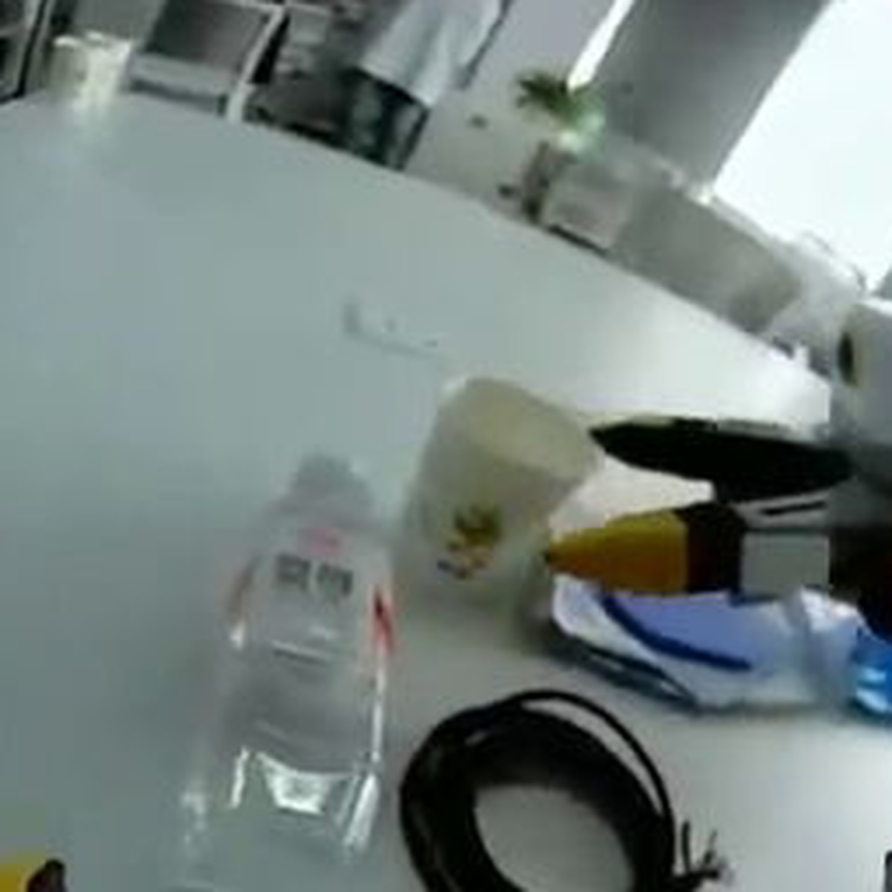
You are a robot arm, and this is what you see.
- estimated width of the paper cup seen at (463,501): 55mm
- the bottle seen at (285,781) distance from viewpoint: 196mm
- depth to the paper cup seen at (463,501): 298mm
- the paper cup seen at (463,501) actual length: 93mm
